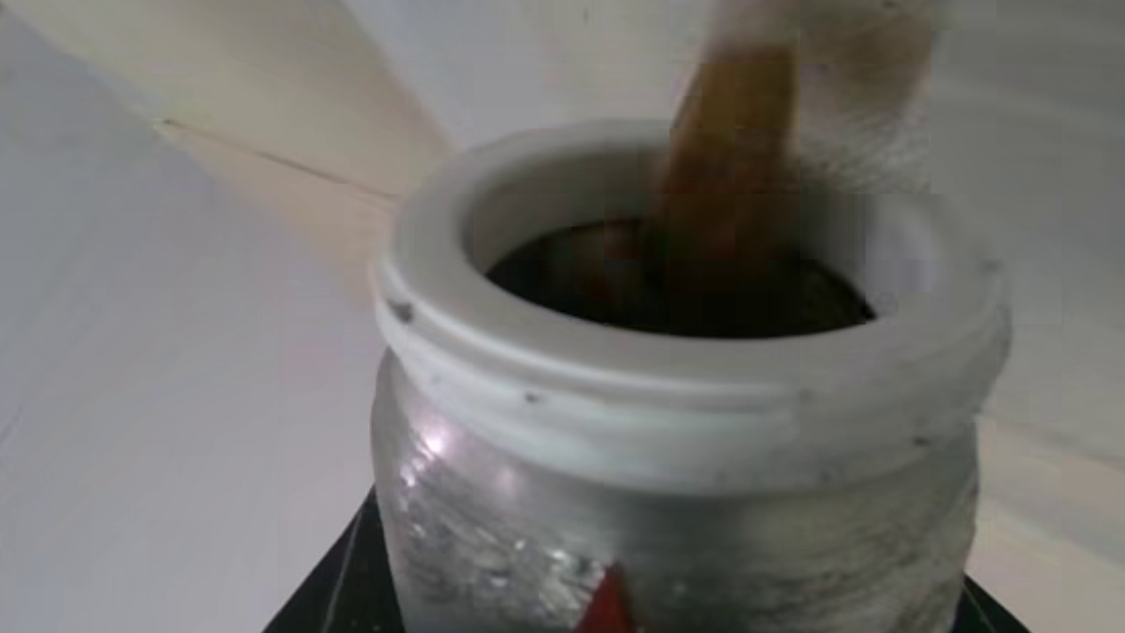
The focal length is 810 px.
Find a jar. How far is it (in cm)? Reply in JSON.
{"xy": [772, 493], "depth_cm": 5.3}
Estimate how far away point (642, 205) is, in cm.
6.7
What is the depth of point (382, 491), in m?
0.06
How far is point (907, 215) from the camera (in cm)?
6.1
